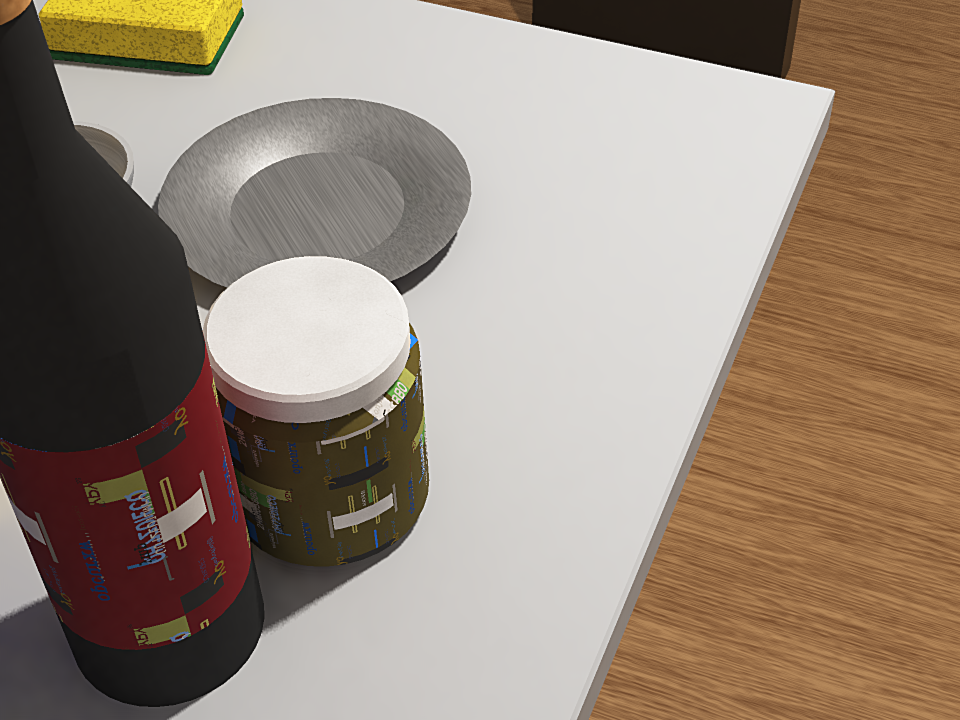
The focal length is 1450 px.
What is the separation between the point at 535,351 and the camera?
26.54 inches

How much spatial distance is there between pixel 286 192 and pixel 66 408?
34.1 cm

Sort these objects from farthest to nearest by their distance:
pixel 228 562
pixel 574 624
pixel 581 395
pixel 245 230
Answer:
pixel 245 230 > pixel 581 395 > pixel 574 624 > pixel 228 562

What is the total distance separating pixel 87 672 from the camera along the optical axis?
1.801ft

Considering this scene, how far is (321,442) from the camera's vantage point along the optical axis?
0.530 meters

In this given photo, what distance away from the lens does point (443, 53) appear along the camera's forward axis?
842 millimetres

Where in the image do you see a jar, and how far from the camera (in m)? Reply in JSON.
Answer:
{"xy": [320, 408], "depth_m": 0.522}

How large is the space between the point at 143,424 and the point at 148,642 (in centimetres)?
11.1

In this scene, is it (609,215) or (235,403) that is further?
(609,215)

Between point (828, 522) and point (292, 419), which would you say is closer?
point (292, 419)

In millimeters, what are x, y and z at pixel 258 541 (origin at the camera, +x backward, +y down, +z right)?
(-588, 74, -90)

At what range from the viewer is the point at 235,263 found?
2.309 feet

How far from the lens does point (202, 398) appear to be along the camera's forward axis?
46.7 cm

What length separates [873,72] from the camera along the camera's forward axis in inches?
80.22

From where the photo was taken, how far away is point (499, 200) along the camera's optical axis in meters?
0.750

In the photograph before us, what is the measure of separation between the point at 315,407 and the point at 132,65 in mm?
392

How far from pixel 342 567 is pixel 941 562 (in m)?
1.019

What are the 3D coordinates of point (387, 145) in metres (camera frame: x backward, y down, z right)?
(-0.768, -0.114, -0.049)
